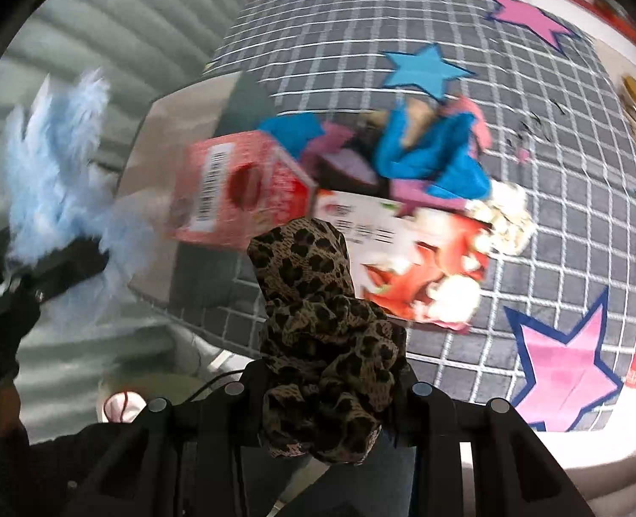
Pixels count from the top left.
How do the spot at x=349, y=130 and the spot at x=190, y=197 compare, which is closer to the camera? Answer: The spot at x=190, y=197.
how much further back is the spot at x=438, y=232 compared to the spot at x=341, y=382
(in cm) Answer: 11.5 centimetres.
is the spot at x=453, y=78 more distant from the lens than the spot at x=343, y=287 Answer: Yep.
